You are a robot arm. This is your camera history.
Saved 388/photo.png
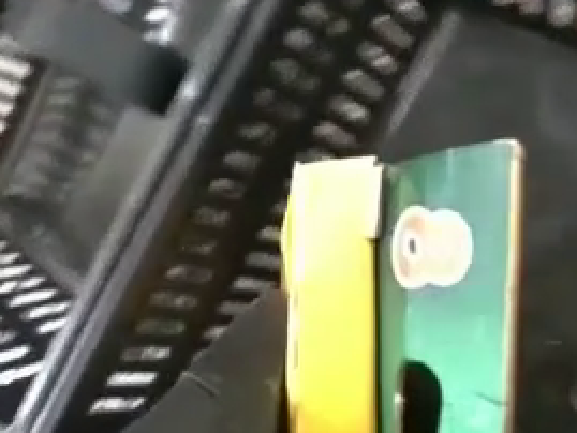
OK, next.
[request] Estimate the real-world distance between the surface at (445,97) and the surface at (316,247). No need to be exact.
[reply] ~0.11 meters
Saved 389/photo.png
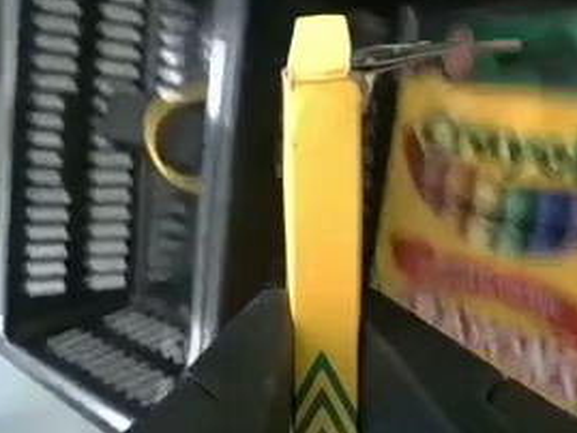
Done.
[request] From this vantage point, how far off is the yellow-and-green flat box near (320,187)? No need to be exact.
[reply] ~0.09 meters
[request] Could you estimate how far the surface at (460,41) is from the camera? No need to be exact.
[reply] ~0.18 meters
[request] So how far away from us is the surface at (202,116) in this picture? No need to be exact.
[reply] ~0.23 meters
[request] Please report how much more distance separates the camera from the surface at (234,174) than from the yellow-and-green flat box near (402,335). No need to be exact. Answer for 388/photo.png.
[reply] ~0.09 meters
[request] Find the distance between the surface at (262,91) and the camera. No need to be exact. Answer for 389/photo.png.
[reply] ~0.17 meters
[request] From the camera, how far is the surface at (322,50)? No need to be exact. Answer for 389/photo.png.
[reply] ~0.09 meters
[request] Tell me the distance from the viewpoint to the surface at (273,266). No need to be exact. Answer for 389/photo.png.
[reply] ~0.18 meters
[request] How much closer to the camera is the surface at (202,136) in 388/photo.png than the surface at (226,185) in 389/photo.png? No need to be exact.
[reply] 0.03 meters
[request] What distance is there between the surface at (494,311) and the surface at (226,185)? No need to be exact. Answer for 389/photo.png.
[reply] ~0.07 meters
